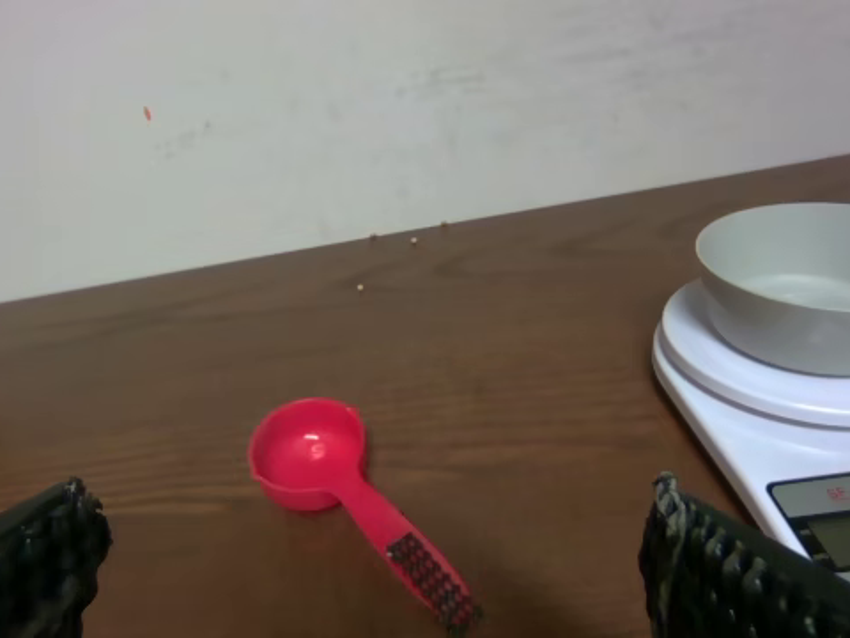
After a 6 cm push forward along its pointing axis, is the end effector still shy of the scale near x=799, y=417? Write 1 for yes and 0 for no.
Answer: 1
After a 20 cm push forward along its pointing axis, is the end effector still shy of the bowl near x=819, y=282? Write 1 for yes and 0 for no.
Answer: 1
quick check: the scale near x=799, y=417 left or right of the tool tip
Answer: Right.
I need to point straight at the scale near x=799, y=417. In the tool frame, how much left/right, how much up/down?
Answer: Right: 19.9 cm, then down: 8.7 cm.
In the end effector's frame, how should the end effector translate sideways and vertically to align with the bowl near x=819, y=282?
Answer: Right: 25.9 cm, then down: 5.5 cm.
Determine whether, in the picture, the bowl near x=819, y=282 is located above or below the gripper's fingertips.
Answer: Above.
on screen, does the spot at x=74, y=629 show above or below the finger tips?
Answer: Below.
